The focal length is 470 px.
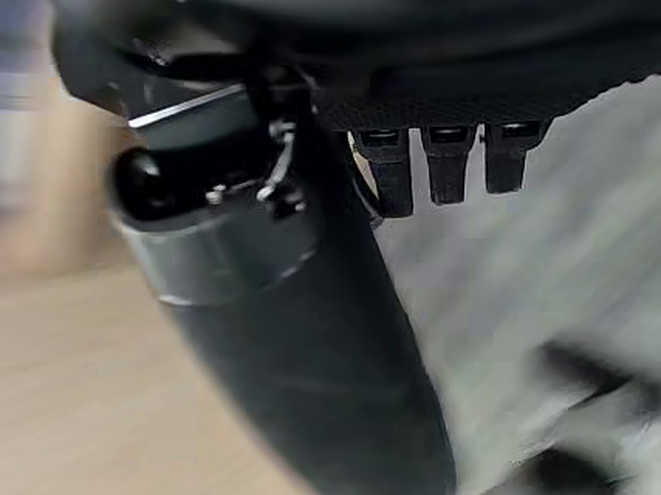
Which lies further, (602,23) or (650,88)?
(650,88)

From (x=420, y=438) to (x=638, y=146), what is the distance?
583 millimetres

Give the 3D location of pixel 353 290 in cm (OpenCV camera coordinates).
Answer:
(0.3, 0.6, 6.3)

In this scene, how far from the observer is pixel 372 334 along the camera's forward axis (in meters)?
0.066

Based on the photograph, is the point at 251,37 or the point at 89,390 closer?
the point at 251,37

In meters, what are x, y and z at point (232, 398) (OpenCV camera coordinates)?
(-0.014, 0.022, 0.069)

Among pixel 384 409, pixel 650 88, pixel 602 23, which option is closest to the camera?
pixel 602 23

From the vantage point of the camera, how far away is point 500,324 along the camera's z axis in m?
0.651

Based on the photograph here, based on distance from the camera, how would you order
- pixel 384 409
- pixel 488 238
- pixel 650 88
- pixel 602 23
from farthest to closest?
pixel 488 238 → pixel 650 88 → pixel 384 409 → pixel 602 23

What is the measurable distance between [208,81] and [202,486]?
0.583 m

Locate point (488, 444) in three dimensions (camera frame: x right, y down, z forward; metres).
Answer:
(0.243, 0.304, 0.689)

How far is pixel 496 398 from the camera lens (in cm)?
67.1

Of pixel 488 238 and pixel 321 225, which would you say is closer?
pixel 321 225

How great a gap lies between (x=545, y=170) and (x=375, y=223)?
1.681 feet

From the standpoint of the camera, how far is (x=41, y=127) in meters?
0.438

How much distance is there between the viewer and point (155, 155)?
6.2 cm

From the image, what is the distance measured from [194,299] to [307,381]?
19mm

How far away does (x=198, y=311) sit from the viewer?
0.060 m

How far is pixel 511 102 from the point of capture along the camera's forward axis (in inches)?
2.49

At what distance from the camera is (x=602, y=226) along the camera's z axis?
0.551 metres

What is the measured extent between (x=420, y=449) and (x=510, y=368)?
2.103ft

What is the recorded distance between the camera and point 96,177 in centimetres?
56.1
